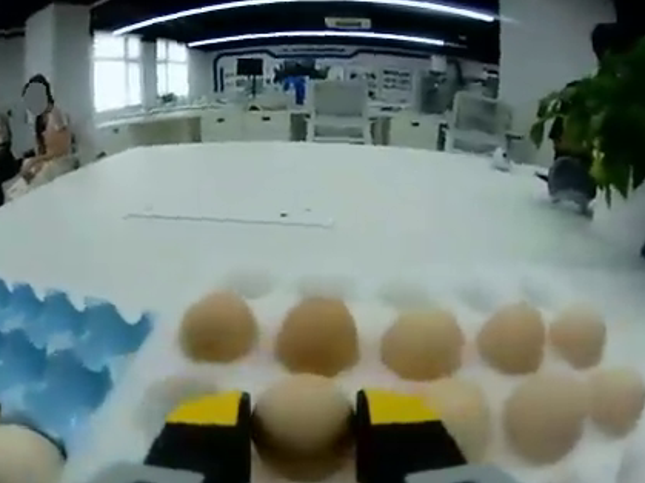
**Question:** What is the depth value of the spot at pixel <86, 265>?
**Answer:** 0.9 feet

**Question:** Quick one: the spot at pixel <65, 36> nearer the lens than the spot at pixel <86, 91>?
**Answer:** yes

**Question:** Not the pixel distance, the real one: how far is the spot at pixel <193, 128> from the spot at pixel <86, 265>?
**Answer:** 11.2 feet

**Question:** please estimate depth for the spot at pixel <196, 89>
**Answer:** 18.5 feet

